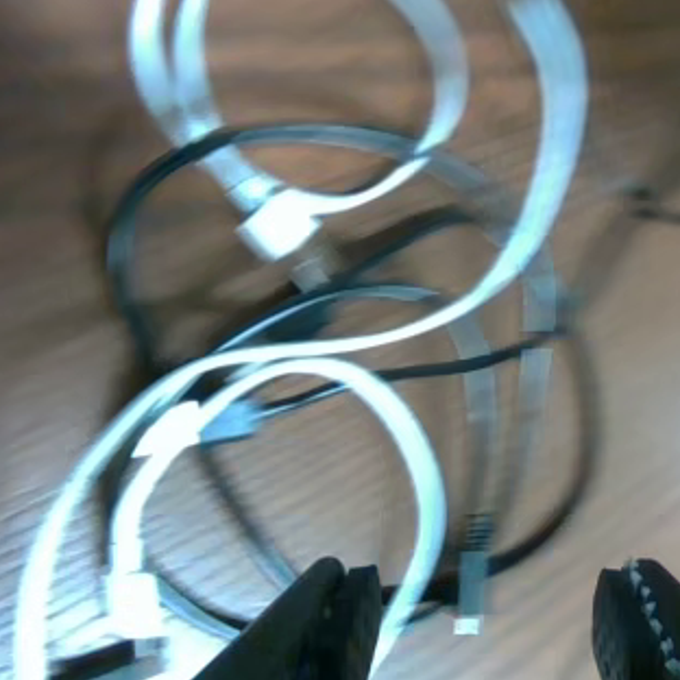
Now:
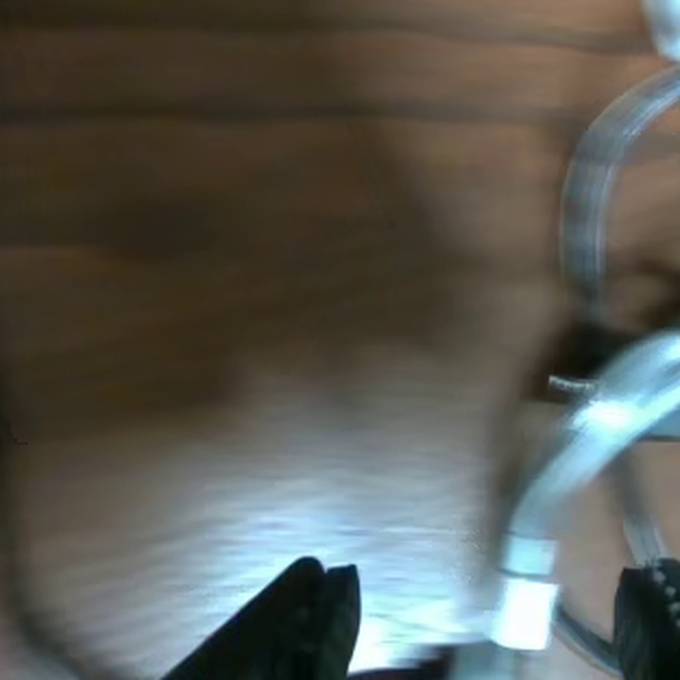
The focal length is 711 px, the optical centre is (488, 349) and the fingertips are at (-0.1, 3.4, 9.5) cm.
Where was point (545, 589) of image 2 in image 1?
[146, 582]
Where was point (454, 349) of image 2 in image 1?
[26, 401]
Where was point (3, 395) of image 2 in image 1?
out of view
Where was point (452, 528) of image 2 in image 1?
[53, 553]
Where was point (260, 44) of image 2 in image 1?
out of view
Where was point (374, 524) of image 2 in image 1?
out of view
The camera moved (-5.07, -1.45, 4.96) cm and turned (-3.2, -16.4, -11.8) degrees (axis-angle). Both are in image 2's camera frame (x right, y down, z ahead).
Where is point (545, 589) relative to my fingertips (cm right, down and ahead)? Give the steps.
Match in image 1: (146, 582)
Lens distortion: small
Corrected for the turn = (146, 582) rotated by (3.2, 16.4, 11.8) degrees = (342, 472)
Parallax in x = 342 - 545 = -203 px
Pixels from centre = 342 - 488 = -146 px
Depth = (focal length * move right - pixels from centre * move ahead) / parallax = (711 * (-5.07) - (-146) * 4.96) / (-203) = (-3604.77 - (-724.16)) / (-203) = -2880.61 / (-203) = 14.2 cm
Right of the camera = (x - centre x) * depth / focal length = (545 - 488) * 14.2 / 711 = 1.1 cm
Down from the camera = (y - centre y) * depth / focal length = (589 - 349) * 14.2 / 711 = 4.8 cm
From the fingertips = (right, down, depth) - fingertips = (1.1, 4.8, 14.2) - (-0.1, 3.4, 9.5) = (1.2, 1.4, 4.7) cm
Would closing now pinch that exact spot? no
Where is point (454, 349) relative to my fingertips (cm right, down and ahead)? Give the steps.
Match in image 1: (26, 401)
Lens distortion: small
Corrected for the turn = (26, 401) rotated by (3.2, 16.4, 11.8) degrees = (278, 293)
Parallax in x = 278 - 454 = -176 px
Pixels from centre = 278 - 488 = -210 px
Depth = (focal length * move right - pixels from centre * move ahead) / parallax = (711 * (-5.07) - (-210) * 4.96) / (-176) = (-3604.77 - (-1041.6)) / (-176) = -2563.17 / (-176) = 14.6 cm
Right of the camera = (x - centre x) * depth / focal length = (454 - 488) * 14.6 / 711 = -0.7 cm
Down from the camera = (y - centre y) * depth / focal length = (349 - 349) * 14.6 / 711 = 0.0 cm
From the fingertips = (right, down, depth) - fingertips = (-0.7, 0.0, 14.6) - (-0.1, 3.4, 9.5) = (-0.6, -3.4, 5.1) cm
Would closing now pinch that exact spot? no
